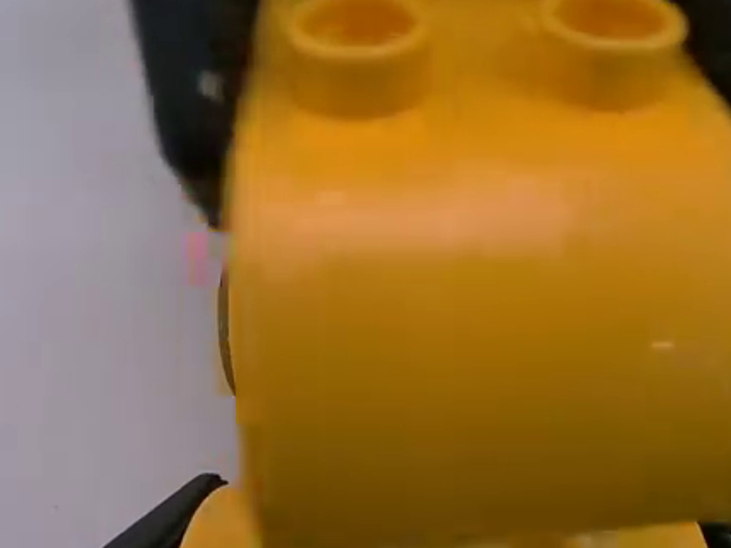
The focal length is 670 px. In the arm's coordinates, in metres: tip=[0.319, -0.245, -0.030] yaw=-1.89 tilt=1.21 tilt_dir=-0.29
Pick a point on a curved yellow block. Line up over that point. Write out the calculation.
Curved yellow block: pixel (513, 345)
Where the gripper would land: (445, 507)
Gap right in the picture ≈ 0.008 m
Gap up in the picture ≈ -0.016 m (measured parallel to the ground, though from here the point appears above the landing spot)
Picture right, in the arm's axes = (cos(yaw), sin(yaw)) = (cos(-1.89), sin(-1.89)) = (-0.314, -0.949)
Picture up, in the arm's axes = (-sin(yaw), cos(yaw)) = (0.949, -0.314)
Move = gap right × picture right + gap up × picture up = 0.008 × (-0.314, -0.949) + (-0.016) × (0.949, -0.314) = (-0.018, -0.003) m
New position = tip + move = (0.319, -0.245) + (-0.018, -0.003) = (0.301, -0.248) m
Length of the move = √((-0.018)² + (-0.003)²) = 0.018 m
Lined up already (within 0.02 m)? 0.018 < 0.02, so yes
